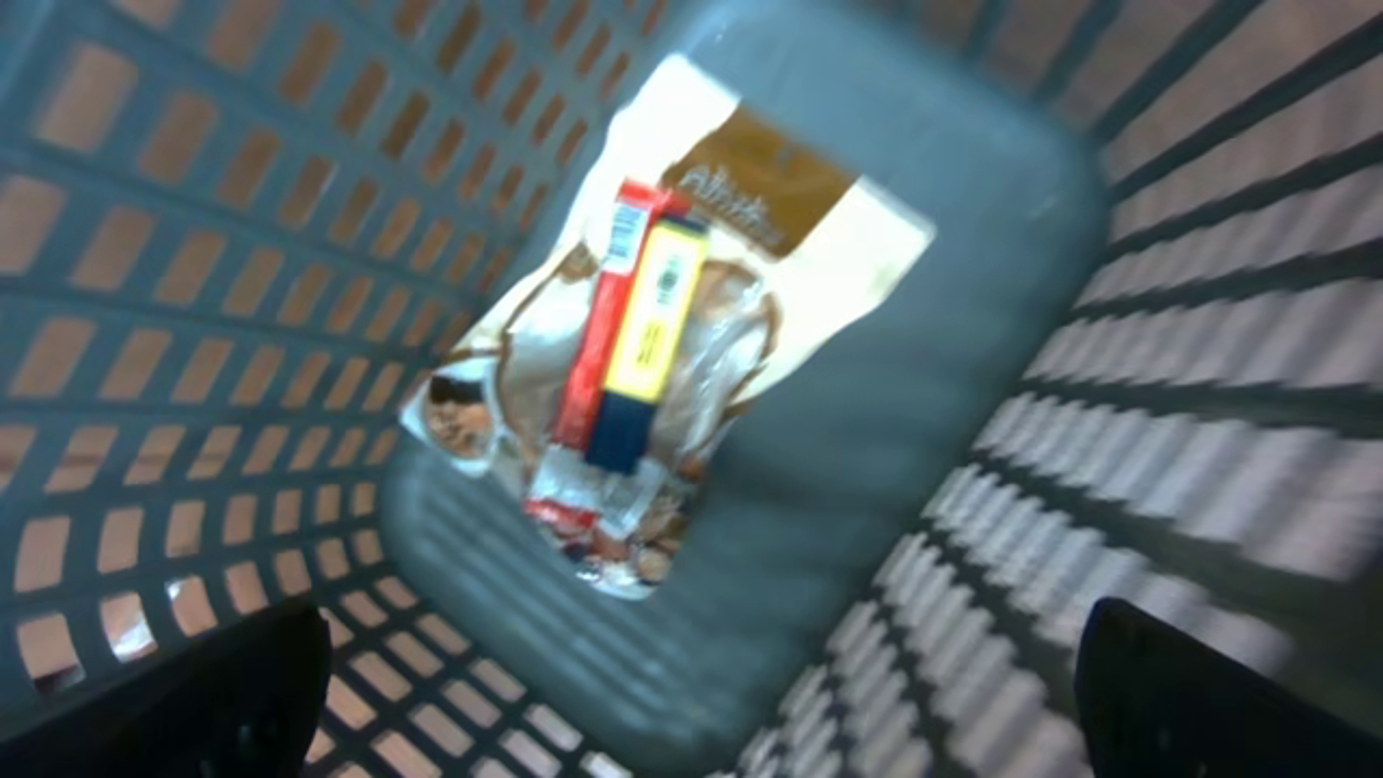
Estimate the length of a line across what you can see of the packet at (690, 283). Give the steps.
Real size ≈ 21.4 cm
Opposite edges: (518, 500), (802, 143)
Apparent size = √((802 − 518)² + (500 − 143)²) = 456 px
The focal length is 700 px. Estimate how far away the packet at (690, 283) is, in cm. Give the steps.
Depth = focal length × real size ÷ apparent size = 700 × 21.4 ÷ 456 = 32.9 cm
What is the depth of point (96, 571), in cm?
23.6
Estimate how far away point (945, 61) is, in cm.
31.5
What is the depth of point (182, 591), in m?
0.263
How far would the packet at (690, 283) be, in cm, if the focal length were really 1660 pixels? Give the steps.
Depth = focal length × real size ÷ apparent size = 1660 × 21.4 ÷ 456 = 77.9 cm
